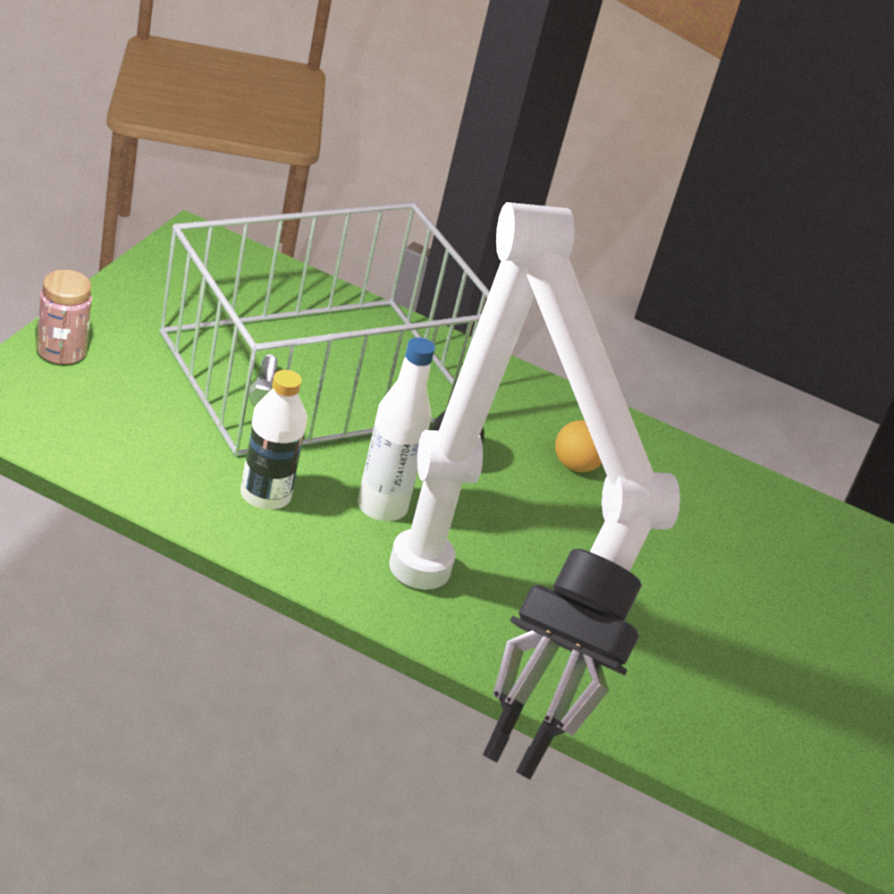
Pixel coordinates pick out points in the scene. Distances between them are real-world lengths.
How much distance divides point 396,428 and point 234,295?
1.307 feet

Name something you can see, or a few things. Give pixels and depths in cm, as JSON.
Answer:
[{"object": "bottle", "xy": [274, 444], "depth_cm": 189.0}]

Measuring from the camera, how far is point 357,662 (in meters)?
3.069

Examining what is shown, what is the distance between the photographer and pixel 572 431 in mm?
2094

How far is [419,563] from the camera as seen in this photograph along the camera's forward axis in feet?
6.164

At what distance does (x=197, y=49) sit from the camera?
3.774m

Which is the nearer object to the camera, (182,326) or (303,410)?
(303,410)

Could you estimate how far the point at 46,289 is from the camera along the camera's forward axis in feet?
6.615

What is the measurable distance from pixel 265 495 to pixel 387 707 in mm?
1141

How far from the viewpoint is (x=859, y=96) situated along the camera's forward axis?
3640mm

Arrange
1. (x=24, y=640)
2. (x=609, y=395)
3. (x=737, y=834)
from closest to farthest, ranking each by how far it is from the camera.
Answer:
(x=609, y=395) < (x=737, y=834) < (x=24, y=640)

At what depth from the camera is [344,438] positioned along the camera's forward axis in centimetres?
207.3

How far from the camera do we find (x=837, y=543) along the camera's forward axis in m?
2.121

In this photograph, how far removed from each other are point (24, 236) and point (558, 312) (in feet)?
8.468

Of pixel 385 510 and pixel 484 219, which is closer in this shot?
pixel 385 510

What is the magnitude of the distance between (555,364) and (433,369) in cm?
172.9

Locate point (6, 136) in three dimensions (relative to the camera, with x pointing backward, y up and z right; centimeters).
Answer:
(-420.8, 76.6, -108.5)

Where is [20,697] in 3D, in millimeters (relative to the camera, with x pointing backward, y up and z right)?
(-2844, -418, -711)
